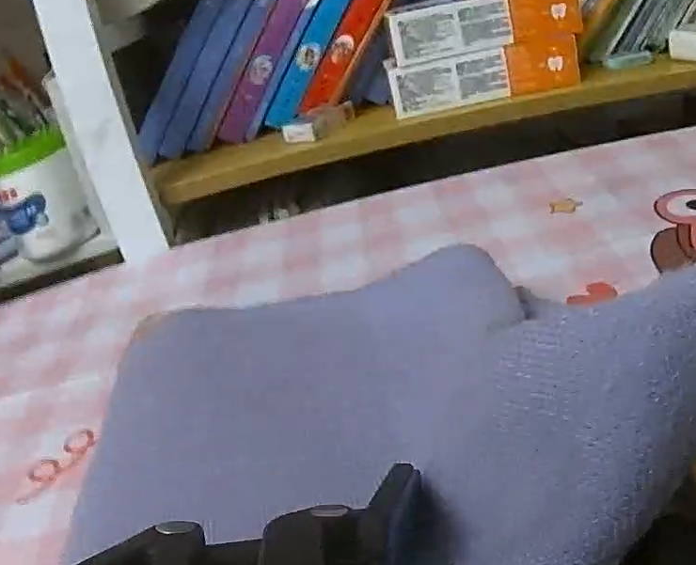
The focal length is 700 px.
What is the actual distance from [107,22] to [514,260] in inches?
13.90

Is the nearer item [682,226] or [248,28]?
[682,226]

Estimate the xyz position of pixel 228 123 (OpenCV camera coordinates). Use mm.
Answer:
(-103, -131, 574)

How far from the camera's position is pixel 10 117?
0.637 m

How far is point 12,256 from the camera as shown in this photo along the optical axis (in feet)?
2.018

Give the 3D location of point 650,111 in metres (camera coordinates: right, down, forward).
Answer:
(0.251, -0.149, 0.545)

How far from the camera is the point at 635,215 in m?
0.382

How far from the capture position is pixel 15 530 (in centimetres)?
28.4

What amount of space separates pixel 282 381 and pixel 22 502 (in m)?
0.165

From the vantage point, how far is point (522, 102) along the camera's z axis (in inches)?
19.98

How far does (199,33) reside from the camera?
546 mm

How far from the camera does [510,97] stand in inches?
20.24

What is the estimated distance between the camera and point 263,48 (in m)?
0.550

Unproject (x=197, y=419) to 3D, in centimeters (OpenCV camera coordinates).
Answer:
(-5.2, 4.5, 23.1)

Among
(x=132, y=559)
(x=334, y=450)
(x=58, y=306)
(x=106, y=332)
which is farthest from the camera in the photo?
(x=58, y=306)

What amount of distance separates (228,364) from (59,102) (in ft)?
1.293

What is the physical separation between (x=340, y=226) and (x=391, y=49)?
6.48 inches

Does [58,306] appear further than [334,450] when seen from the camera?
Yes

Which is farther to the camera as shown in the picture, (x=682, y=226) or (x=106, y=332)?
(x=106, y=332)

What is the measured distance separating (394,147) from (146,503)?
42.0 cm

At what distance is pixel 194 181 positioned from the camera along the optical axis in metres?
0.531

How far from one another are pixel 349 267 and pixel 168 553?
33.2cm

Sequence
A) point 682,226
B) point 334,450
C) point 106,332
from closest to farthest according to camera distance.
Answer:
point 334,450 → point 682,226 → point 106,332
